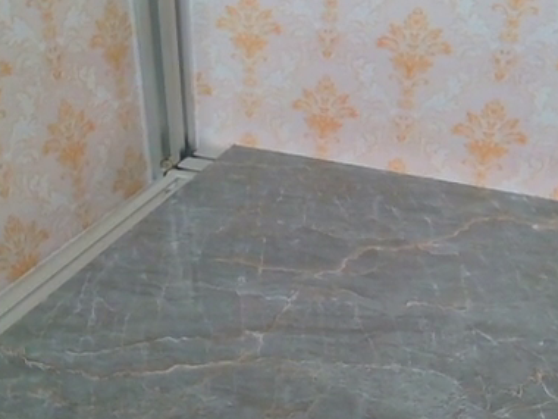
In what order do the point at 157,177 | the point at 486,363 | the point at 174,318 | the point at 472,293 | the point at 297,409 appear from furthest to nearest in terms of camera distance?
the point at 157,177 > the point at 472,293 > the point at 174,318 > the point at 486,363 > the point at 297,409

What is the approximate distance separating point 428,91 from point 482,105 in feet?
0.150

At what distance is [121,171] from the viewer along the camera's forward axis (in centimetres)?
53.0

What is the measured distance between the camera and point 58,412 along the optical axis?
255 millimetres

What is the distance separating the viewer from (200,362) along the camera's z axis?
28.4 cm

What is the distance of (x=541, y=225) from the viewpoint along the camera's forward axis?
41.0 centimetres

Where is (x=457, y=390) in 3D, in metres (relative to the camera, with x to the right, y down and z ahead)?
(0.085, 0.086, 0.265)

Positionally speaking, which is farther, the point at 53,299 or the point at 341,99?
the point at 341,99

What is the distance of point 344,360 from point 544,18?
1.013 feet

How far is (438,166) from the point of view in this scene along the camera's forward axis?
1.642 ft

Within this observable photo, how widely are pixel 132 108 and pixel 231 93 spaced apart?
0.291 feet

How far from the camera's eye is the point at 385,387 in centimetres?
26.7

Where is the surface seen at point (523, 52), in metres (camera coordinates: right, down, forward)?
(0.189, -0.121, 0.440)

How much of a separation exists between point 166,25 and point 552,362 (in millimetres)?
408

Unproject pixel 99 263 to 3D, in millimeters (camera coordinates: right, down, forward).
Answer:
(-110, 34, 361)

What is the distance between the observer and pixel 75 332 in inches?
11.95

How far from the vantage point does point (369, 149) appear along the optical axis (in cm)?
51.7

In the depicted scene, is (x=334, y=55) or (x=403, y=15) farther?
(x=334, y=55)

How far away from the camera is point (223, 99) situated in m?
0.552

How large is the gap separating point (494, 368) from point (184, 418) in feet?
0.502

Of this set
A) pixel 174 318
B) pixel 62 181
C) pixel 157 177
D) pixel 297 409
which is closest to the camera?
pixel 297 409

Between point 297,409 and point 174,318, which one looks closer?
point 297,409

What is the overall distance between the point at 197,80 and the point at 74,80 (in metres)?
0.128
